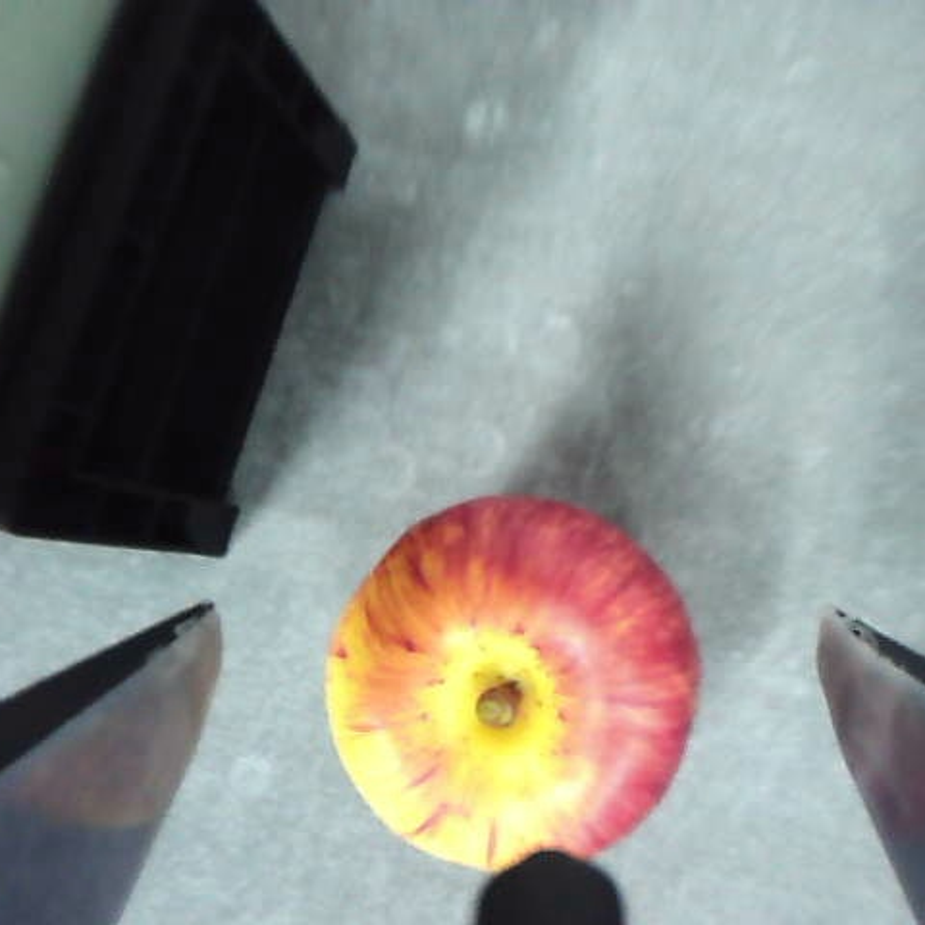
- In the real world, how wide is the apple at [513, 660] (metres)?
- 0.065 meters
